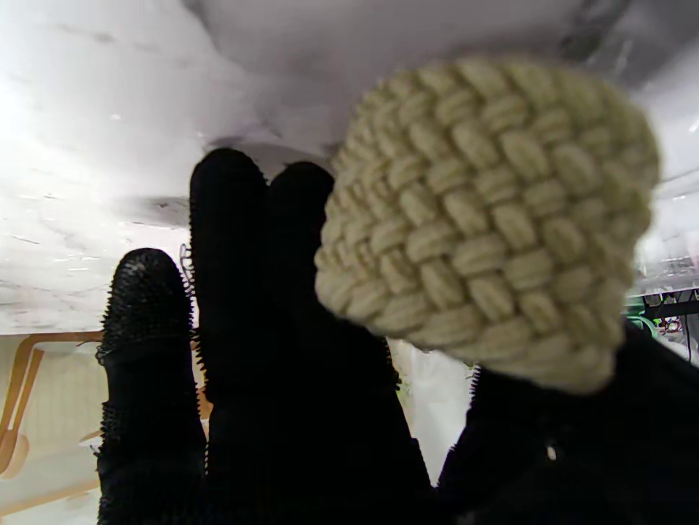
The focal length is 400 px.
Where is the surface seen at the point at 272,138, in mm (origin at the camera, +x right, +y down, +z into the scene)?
(-14, -23, 75)

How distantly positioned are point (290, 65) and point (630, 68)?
2.36 inches

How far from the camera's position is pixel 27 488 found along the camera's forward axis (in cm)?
44.1

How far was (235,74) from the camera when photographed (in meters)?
0.063

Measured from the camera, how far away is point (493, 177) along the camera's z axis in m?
0.051

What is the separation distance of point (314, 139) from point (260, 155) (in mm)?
12

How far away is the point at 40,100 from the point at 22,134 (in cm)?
1.3

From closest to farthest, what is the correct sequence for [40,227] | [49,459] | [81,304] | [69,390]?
[40,227], [81,304], [49,459], [69,390]

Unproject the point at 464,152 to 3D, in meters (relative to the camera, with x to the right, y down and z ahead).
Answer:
(0.015, -0.015, 0.052)

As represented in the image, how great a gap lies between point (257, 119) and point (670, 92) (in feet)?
0.270

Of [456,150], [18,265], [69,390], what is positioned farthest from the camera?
[69,390]

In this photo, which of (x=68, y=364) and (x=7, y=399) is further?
(x=68, y=364)

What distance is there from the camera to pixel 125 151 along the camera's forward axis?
0.082 meters

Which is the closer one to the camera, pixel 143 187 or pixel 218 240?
pixel 218 240

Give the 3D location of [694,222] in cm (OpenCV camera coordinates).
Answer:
(17.5, -2.0, 19.5)

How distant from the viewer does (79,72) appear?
5.9 cm

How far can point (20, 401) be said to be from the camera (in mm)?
461

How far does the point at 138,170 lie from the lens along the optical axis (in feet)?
0.298

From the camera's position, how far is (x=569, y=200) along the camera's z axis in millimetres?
49

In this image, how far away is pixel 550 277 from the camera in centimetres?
4.9

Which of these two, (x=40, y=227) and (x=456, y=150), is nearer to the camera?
(x=456, y=150)

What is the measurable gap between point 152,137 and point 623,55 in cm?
8.6

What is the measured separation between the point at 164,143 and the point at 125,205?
0.122ft
